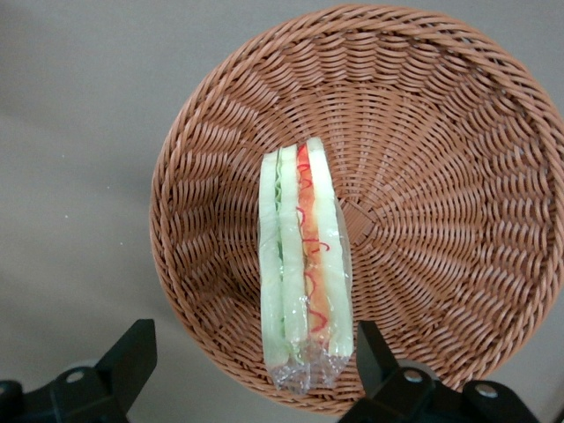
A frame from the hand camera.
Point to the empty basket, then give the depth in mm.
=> I can't tell, because I don't see any empty basket.
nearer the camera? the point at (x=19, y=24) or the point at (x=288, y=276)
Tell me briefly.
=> It's the point at (x=288, y=276).
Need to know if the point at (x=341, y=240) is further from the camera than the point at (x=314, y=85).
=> No
